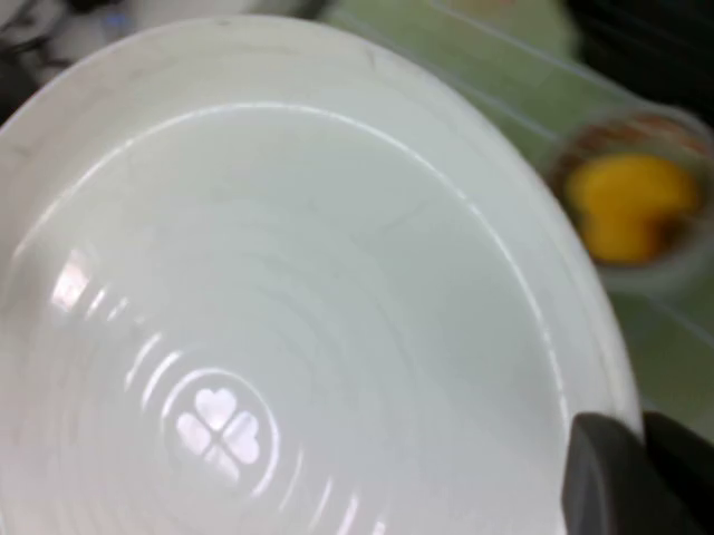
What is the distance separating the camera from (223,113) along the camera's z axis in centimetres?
18.1

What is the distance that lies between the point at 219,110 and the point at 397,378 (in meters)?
0.086

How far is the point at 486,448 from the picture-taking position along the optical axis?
0.146m

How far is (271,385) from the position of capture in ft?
0.558

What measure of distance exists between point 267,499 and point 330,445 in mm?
22

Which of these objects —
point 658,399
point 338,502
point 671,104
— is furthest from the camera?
point 671,104

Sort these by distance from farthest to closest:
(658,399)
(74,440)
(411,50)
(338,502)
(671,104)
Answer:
(411,50)
(671,104)
(658,399)
(74,440)
(338,502)

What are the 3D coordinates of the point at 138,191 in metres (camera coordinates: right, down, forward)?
(-0.061, -0.026, 0.192)

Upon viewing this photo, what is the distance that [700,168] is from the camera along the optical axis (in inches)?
12.98

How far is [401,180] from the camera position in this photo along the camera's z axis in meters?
0.159

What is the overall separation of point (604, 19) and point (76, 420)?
0.327 m

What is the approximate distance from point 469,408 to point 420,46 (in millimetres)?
381

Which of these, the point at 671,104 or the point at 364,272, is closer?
the point at 364,272

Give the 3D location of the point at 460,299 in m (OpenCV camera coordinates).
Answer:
(0.024, 0.004, 0.151)

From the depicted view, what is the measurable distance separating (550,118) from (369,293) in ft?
0.896

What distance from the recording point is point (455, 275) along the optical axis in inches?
5.99

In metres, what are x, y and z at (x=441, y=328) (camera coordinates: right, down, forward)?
(0.020, 0.010, 0.153)

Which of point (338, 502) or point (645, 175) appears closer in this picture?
point (338, 502)

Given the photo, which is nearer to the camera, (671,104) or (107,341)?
(107,341)

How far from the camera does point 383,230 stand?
16.2 cm

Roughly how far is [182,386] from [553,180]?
0.246 meters

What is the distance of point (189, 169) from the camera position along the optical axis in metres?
0.185

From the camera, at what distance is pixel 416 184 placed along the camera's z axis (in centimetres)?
15.7
